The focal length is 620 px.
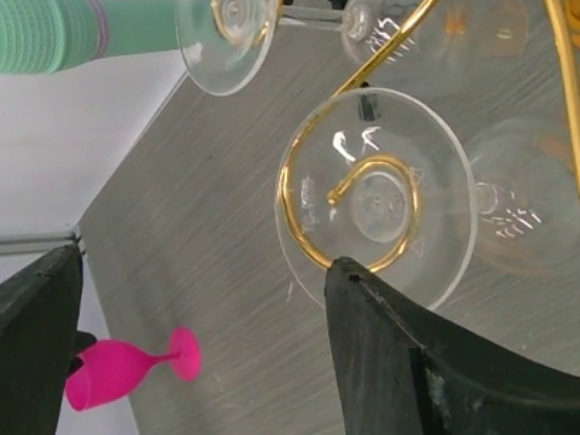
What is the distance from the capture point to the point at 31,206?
0.98m

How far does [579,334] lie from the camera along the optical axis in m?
0.49

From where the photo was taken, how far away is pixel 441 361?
8.6 cm

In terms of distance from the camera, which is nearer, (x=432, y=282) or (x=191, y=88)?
(x=432, y=282)

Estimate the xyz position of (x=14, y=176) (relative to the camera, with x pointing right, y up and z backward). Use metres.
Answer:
(-0.420, 0.061, -0.891)

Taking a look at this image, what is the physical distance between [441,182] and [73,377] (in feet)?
2.23

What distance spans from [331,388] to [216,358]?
19.7 cm

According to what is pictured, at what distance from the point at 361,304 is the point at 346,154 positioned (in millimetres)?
82

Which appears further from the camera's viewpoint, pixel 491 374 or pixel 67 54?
pixel 67 54

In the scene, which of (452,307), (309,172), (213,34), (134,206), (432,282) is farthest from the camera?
(134,206)

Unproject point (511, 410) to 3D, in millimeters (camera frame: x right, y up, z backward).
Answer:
(21, -19, -63)

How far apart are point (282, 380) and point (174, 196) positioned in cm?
29.8

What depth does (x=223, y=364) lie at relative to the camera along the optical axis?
791 millimetres

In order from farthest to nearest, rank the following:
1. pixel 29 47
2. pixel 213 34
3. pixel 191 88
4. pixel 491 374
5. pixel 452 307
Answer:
pixel 191 88 → pixel 452 307 → pixel 29 47 → pixel 213 34 → pixel 491 374

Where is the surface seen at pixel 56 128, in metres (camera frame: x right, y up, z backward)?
(-0.330, 0.125, -0.828)

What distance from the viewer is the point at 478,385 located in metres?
0.07

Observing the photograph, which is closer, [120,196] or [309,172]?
[309,172]

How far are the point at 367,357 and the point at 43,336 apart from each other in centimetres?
6.1

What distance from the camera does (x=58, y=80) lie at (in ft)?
2.45

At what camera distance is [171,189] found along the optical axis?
2.814 ft

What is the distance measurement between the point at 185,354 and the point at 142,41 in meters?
0.58

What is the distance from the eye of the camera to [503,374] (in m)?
0.08

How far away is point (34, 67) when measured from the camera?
298 mm
